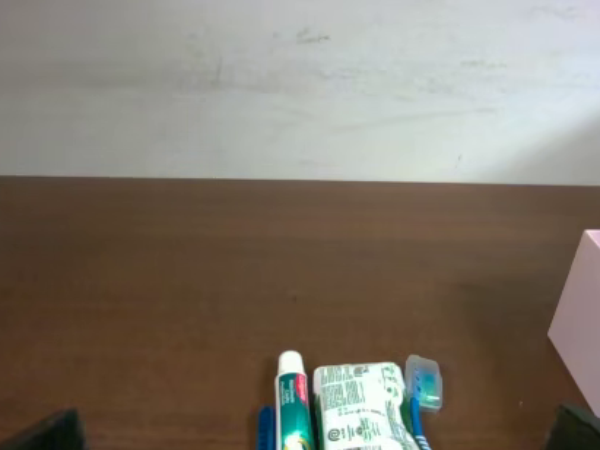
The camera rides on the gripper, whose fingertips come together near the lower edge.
Along the line the hand is pointing, how far ahead of the fingertips does the toothbrush at pixel [422, 370] lie? Report lengths in cm. Tell me briefly.
19cm or so.
Is it a move to the right to line the TCP up with the toothbrush at pixel [422, 370]?
Yep.
